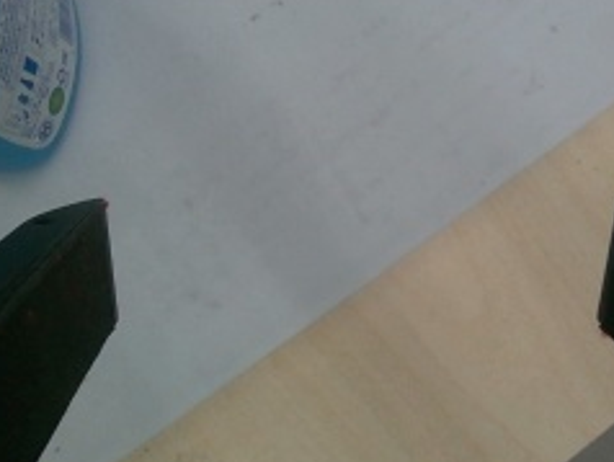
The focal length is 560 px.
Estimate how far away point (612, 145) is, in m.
0.248
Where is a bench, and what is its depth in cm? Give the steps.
Position in the image: (483, 308)
Endpoints: (461, 217), (611, 425)
Apparent span = √((611 - 461)² + (425 - 217)²) = 256 px
Real span ≈ 10.9 cm
Distance = focal length · real span / apparent span = 560 · 10.9 / 256 = 23.8 cm
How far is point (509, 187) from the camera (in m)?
0.248
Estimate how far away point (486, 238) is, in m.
0.248
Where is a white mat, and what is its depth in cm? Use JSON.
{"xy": [303, 76], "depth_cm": 25.3}
